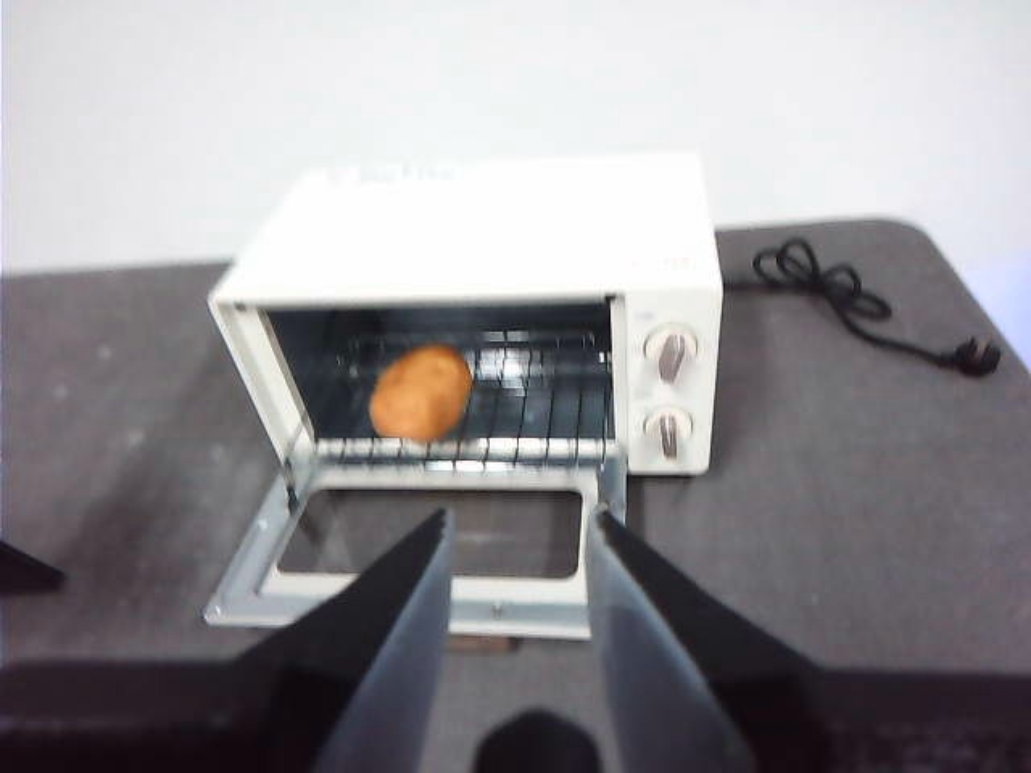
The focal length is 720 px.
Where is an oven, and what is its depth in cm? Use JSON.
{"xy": [567, 272], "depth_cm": 50.1}
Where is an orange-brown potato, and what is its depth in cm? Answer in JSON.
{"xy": [421, 393], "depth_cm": 53.6}
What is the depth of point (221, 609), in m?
0.52
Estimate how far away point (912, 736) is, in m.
0.05
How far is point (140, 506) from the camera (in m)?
0.65
